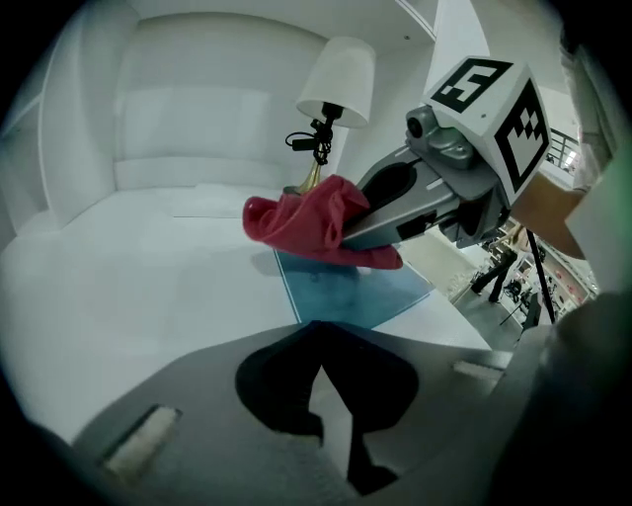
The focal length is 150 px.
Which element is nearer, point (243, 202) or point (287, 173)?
point (243, 202)

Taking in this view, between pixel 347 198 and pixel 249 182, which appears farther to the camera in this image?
pixel 249 182

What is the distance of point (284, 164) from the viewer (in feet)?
1.296

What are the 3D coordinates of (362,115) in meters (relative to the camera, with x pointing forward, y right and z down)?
(0.216, 0.085, -0.253)

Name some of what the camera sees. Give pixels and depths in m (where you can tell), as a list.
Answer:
- notebook (347, 292): 0.150 m
- lamp (335, 84)
- white counter (147, 268)
- cloth (307, 226): 0.108 m
- white sheet (444, 320): 0.160 m

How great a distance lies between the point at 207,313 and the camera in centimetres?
9.2

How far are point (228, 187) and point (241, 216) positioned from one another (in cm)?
17.7

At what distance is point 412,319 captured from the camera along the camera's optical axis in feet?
0.485

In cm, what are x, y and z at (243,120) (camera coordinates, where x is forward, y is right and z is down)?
(29.3, -19.3, -34.2)

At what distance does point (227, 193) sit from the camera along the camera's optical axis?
297 millimetres

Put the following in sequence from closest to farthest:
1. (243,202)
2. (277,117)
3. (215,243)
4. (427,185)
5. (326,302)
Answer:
(427,185)
(326,302)
(215,243)
(243,202)
(277,117)

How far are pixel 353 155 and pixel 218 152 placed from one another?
1.238 ft

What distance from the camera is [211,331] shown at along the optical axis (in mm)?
83

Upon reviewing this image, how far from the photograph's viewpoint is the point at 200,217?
7.76 inches

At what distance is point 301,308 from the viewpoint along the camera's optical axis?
0.391ft

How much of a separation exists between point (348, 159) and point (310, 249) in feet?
1.366

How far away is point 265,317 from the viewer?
10.5 centimetres

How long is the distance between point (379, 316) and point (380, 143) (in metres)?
0.377
